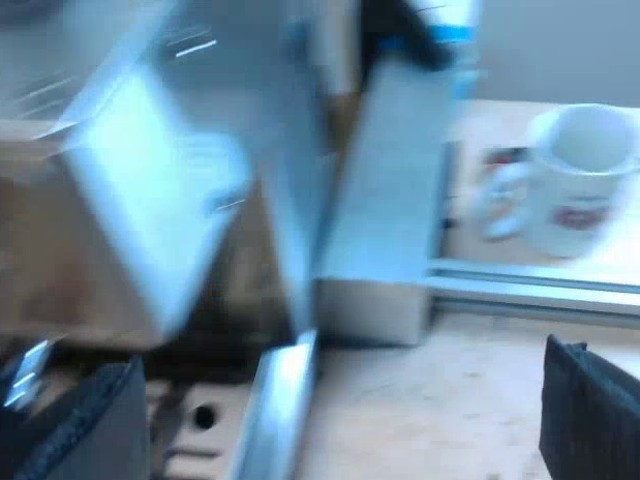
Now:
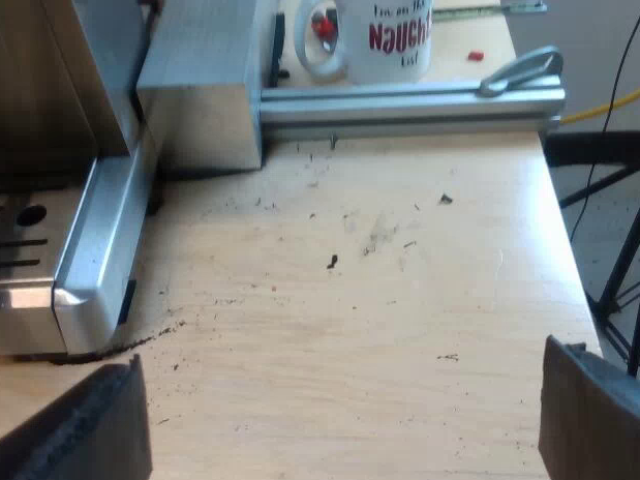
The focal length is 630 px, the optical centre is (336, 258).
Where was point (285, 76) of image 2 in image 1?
[454, 225]
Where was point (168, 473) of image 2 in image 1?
out of view
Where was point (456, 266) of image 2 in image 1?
out of view
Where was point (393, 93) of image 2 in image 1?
[572, 283]
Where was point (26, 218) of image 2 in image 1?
[200, 415]
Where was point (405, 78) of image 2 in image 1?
[582, 249]
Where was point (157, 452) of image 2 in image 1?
out of view
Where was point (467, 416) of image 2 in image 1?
out of view
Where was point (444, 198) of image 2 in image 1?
hidden
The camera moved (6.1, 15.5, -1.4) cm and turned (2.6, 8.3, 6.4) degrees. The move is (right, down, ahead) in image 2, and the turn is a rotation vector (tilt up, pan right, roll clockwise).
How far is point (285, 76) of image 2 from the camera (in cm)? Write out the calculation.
Same point in image 1: (454, 225)
Lens distortion: small
With the camera's turn undone = (454, 225) rotated by (-2.6, -8.3, -6.4) degrees = (359, 246)
Disparity in y = 246 − 76 = 170 px
Pixels from centre = 246 − 258 = -12 px
Depth = (focal length × move down − pixels from centre × move ahead) ÷ disparity = (630 × 15.5 − (-12) × (-1.4)) ÷ 170 = (9765 − 16.8) ÷ 170 = 9748.2 ÷ 170 = 57.3 cm
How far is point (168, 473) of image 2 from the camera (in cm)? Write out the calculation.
Same point in image 1: out of view, so can't triangulate
Estimated depth ≈ 34.2 cm
